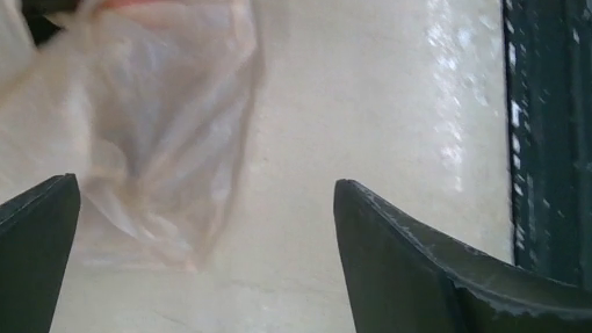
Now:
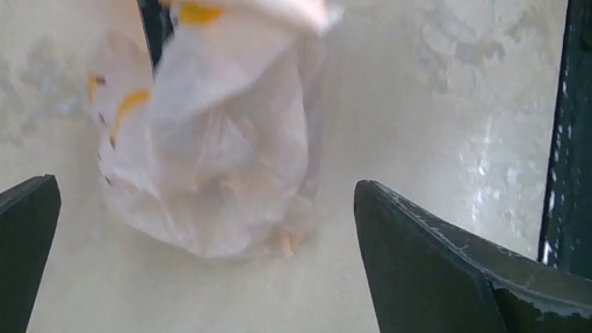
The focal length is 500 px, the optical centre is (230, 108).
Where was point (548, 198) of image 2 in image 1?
[507, 53]
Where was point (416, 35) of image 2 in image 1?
out of view
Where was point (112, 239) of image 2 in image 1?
hidden
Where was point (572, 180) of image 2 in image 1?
[530, 26]
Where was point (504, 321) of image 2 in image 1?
on the gripper
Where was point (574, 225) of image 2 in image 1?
[539, 75]
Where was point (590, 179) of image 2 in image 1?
[548, 19]
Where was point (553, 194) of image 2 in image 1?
[511, 47]
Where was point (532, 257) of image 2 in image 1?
[501, 121]
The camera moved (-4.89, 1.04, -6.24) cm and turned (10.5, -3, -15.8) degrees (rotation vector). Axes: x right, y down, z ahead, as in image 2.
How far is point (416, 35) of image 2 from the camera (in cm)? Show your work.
Same point in image 1: out of view, so can't triangulate
Estimated depth ≈ 50.6 cm
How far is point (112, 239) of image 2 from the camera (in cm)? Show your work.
Same point in image 1: hidden, so can't triangulate
Estimated depth ≈ 46.2 cm
